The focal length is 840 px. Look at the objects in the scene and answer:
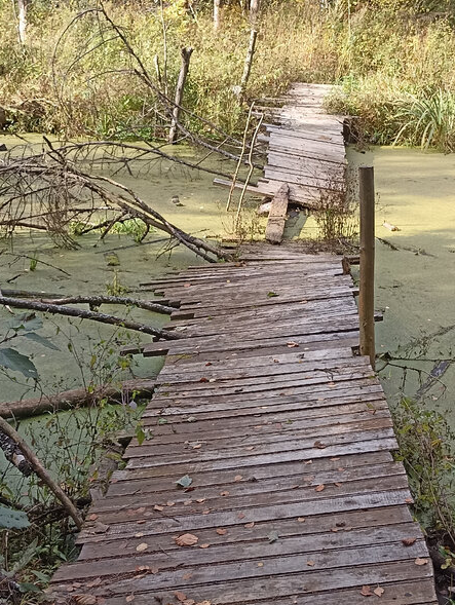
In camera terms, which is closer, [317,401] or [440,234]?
[317,401]

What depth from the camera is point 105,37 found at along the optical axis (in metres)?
8.40

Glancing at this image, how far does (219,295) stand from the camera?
400 cm

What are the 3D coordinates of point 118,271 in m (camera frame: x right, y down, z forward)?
(-0.58, -0.16, 4.47)

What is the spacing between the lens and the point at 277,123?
24.6 feet

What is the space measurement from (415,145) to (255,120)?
5.25 feet

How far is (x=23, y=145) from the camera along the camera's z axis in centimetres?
662

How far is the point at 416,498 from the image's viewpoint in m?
2.45

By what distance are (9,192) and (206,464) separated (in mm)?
3203

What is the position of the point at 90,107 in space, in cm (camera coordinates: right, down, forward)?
(-121, -173, 745)

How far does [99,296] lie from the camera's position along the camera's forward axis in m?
3.87

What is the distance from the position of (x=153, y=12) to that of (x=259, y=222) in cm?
552

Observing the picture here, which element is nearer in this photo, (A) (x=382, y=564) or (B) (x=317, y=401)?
(A) (x=382, y=564)

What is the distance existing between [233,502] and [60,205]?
3315 millimetres

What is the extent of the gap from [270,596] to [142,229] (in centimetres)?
347

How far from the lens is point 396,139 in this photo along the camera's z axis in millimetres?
7968

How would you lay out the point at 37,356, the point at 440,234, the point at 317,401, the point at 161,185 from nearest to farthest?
1. the point at 317,401
2. the point at 37,356
3. the point at 440,234
4. the point at 161,185

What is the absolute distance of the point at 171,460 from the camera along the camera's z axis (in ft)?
8.28

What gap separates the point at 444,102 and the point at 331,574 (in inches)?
257

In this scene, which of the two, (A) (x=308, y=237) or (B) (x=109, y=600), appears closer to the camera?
(B) (x=109, y=600)

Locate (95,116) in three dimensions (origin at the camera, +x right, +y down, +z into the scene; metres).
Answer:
(-1.17, -1.64, 7.42)

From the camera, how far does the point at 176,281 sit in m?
4.22

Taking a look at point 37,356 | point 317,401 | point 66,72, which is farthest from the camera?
point 66,72
